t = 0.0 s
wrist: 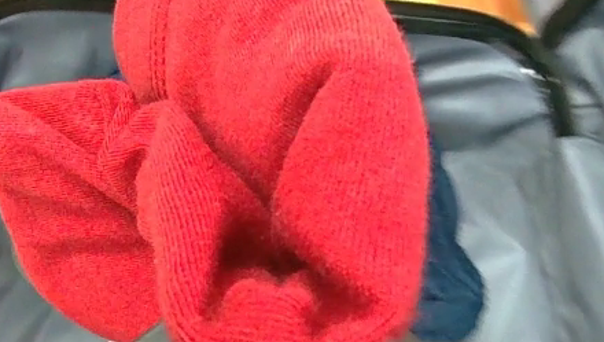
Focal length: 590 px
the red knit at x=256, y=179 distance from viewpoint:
9 cm
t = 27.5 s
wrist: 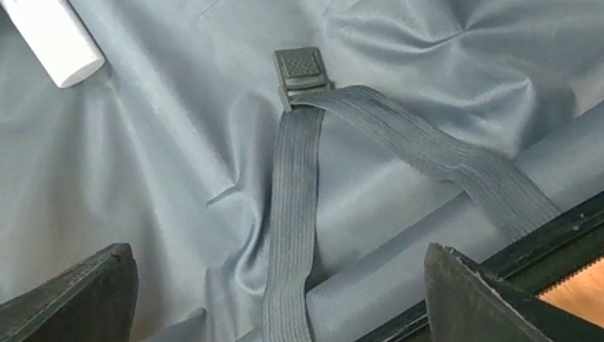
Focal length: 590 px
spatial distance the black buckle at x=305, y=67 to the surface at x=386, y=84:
4 cm
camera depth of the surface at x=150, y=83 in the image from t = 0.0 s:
12 cm
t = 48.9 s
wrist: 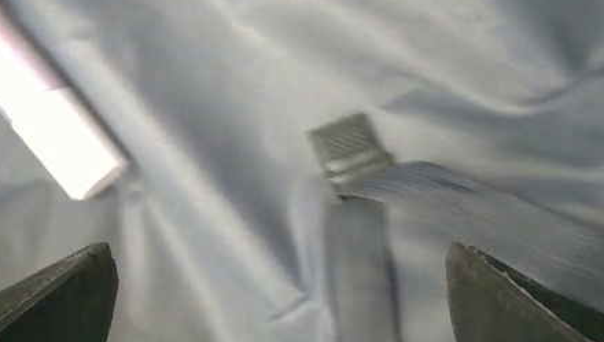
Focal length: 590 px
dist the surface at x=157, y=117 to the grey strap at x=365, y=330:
13 cm
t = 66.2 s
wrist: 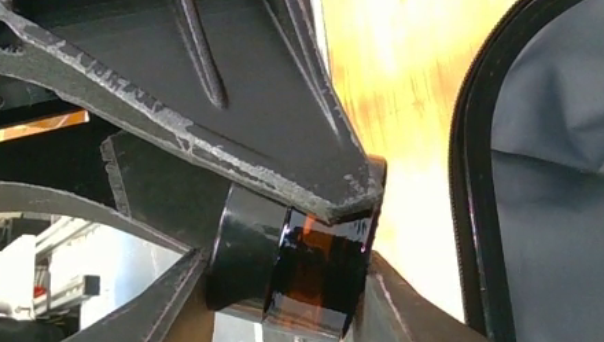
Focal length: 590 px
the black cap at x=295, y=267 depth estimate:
12 cm
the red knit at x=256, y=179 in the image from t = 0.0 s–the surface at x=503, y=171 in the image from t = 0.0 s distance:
42 cm
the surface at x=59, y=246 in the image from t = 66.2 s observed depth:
99 cm
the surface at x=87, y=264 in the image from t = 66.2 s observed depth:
89 cm
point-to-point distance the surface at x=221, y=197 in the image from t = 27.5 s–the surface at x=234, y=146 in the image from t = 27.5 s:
3 cm
